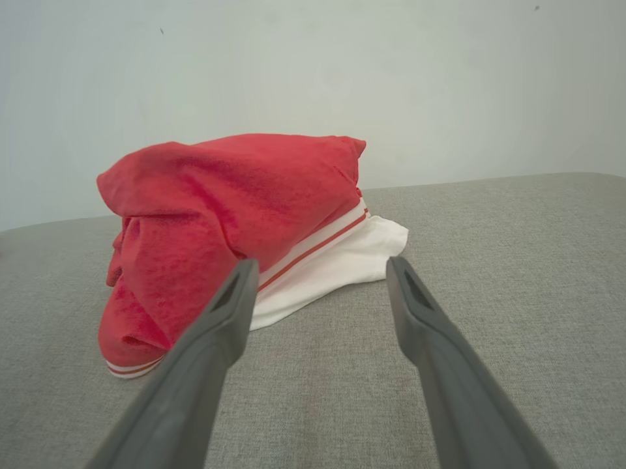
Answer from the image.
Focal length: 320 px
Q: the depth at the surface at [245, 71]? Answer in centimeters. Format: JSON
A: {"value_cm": 56.1}
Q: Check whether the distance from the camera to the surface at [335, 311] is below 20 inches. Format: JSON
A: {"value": true}
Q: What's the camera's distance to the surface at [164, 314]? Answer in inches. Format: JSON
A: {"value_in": 7.6}
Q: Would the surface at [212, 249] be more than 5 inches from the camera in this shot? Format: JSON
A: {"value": true}
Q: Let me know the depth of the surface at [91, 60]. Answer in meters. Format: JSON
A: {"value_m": 0.589}
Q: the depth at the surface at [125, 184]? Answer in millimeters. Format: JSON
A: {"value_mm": 182}
